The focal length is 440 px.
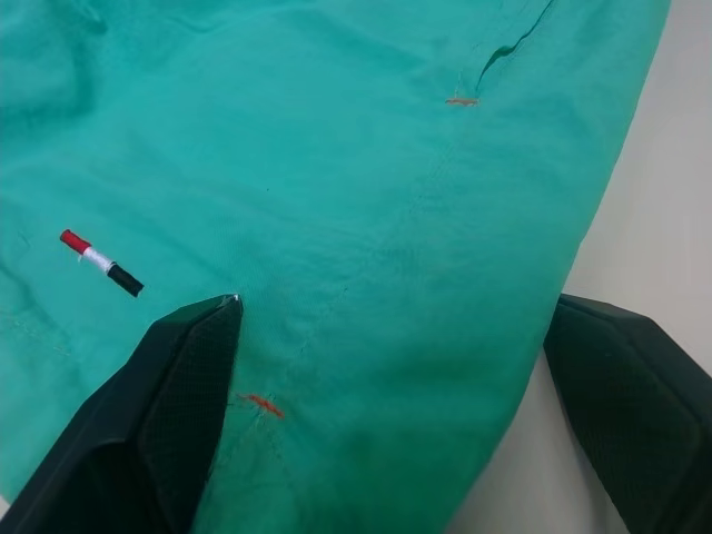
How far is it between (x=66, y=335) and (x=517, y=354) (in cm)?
10.2

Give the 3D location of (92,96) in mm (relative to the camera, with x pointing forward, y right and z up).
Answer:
(164, -98, 66)

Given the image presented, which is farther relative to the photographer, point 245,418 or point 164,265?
point 164,265

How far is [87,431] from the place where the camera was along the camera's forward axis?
59 mm

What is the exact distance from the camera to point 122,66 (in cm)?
17.1

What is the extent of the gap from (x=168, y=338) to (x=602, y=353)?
0.075 metres

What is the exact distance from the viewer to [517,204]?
0.103 m

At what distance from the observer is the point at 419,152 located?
11.8 cm

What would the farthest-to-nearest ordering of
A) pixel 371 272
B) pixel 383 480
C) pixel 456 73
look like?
pixel 456 73
pixel 371 272
pixel 383 480

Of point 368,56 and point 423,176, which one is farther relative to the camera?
point 368,56

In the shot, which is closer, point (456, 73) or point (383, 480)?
point (383, 480)

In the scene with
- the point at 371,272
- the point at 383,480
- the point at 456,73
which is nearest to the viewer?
the point at 383,480

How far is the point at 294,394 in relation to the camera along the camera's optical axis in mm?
88

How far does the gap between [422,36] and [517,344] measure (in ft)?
0.391

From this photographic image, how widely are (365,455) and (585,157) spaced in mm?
89

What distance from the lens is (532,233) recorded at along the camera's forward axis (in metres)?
0.098

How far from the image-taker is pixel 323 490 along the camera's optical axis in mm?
78

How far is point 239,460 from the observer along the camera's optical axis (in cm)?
8.3

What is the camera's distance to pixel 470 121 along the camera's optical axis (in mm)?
121

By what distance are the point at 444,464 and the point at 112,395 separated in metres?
0.055

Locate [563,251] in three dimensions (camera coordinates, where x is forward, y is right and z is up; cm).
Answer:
(9.6, 4.6, 0.4)

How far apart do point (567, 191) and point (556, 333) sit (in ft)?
0.128

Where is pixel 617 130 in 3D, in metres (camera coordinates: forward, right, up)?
(0.116, 0.070, 0.037)
